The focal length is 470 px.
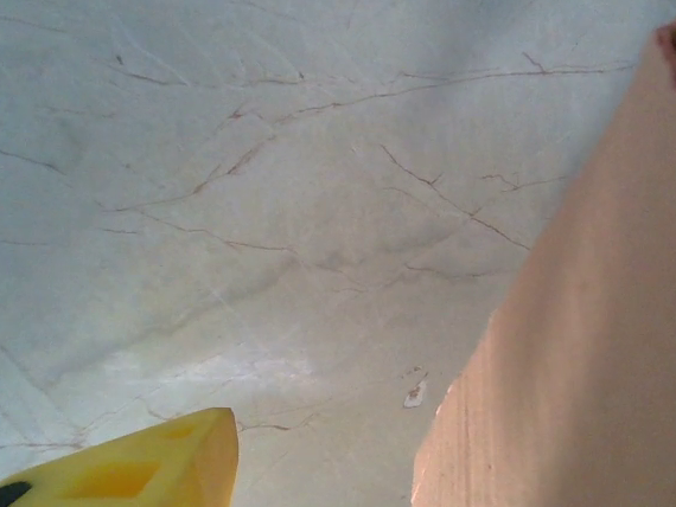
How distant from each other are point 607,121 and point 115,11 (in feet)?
0.397

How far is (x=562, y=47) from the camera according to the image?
114mm

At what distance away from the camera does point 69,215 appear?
0.100 m

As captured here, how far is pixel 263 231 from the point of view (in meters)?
0.110

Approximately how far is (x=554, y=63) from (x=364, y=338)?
8.5 centimetres

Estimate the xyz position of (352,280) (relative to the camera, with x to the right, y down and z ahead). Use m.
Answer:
(0.004, 0.007, 0.119)

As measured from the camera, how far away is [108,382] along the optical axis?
11.2 cm

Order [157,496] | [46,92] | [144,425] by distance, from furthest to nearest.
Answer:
[144,425], [46,92], [157,496]

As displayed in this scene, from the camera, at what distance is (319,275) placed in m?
0.116

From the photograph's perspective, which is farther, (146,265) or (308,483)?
(308,483)

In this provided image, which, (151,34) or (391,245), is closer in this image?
(151,34)

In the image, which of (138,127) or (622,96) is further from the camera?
(622,96)

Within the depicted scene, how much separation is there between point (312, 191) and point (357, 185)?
0.036 feet

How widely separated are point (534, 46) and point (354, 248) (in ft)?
0.218

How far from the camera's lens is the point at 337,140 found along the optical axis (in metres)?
0.109

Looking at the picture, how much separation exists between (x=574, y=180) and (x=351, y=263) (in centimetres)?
6.6

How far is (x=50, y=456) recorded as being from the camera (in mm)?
114

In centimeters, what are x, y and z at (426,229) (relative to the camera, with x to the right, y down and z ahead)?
(2.3, -0.6, 12.0)

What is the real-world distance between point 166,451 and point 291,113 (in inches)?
2.84

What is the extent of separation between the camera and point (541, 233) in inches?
5.00

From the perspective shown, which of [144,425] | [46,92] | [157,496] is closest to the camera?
[157,496]

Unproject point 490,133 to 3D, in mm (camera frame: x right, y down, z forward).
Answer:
(38, -30, 116)

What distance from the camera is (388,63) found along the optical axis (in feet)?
0.349
